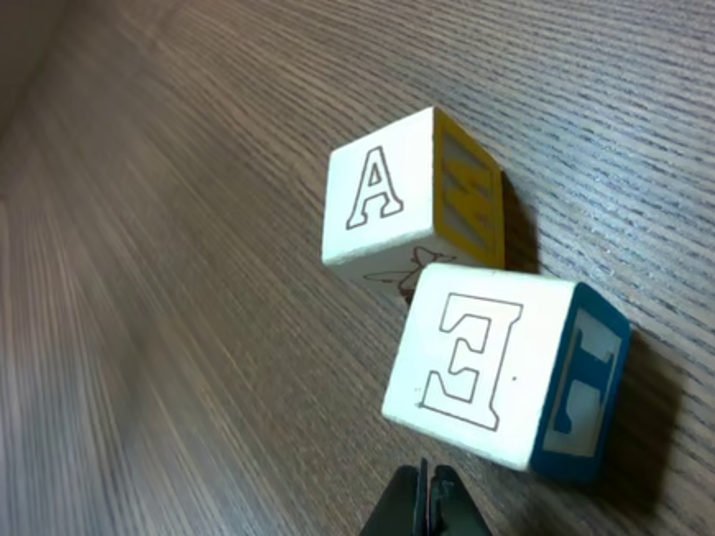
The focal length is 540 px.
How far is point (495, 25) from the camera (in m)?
0.149
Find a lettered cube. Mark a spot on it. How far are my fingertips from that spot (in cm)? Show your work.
Where the fingertips would meet: pixel (426, 490), depth ≈ 9.5 cm
Lettered cube: pixel (411, 214), depth ≈ 10.5 cm
Forward = object depth - fingertip depth = 10.5 - 9.5 = 1.0 cm
Right of the fingertips ≈ -0.3 cm
Down from the fingertips ≈ -5.1 cm
Straight-line distance = √(forward² + right² + down²) = √(1.0² + (-0.3)² + (-5.1)²) = 5.2 cm
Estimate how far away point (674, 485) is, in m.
0.092
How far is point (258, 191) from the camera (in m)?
0.199
